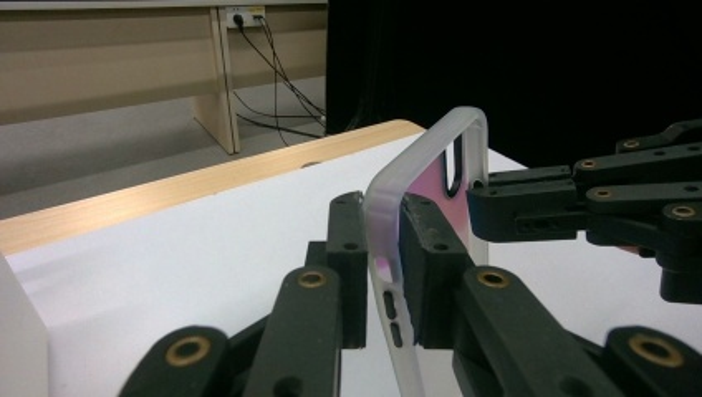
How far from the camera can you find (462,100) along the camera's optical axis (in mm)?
1182

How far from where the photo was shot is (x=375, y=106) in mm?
1459

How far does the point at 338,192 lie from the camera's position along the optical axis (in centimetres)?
46.1

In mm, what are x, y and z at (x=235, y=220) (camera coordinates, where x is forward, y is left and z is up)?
(394, 126, -24)

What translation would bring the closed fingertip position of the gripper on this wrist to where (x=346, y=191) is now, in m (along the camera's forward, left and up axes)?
(0.351, 0.014, 0.018)

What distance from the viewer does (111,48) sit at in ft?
4.170

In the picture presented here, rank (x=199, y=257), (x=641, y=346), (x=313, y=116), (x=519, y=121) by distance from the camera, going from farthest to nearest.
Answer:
(x=313, y=116) → (x=519, y=121) → (x=199, y=257) → (x=641, y=346)

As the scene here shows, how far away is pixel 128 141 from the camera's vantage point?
182.9cm

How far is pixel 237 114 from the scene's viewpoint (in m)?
2.086

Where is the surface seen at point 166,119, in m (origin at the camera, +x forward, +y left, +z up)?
(2.060, 1.061, 0.456)

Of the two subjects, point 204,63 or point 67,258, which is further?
point 204,63

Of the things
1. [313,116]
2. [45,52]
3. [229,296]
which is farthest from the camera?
[313,116]

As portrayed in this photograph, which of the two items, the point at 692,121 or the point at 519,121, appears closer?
the point at 692,121

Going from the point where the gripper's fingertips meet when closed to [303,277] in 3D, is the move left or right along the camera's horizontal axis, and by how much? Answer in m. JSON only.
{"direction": "left", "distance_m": 0.019}

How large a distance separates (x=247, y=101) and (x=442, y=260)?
223.9cm

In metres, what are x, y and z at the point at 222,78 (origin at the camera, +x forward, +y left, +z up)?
(1.538, 0.550, 0.518)

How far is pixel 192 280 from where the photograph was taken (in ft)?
1.057

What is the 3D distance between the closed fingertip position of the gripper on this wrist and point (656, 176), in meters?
0.119

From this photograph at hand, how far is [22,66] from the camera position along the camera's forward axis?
1.167 metres

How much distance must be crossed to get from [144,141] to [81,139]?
0.992 feet

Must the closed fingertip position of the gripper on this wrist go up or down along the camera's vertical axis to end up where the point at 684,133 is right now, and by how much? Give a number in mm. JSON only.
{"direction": "up", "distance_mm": 36}

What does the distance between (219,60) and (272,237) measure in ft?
4.459

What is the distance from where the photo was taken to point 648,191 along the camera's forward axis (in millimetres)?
131

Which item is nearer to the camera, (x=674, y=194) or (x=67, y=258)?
(x=674, y=194)

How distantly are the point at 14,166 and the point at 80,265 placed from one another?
5.810ft

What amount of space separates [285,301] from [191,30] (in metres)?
1.594

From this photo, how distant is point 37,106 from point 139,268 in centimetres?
134.1
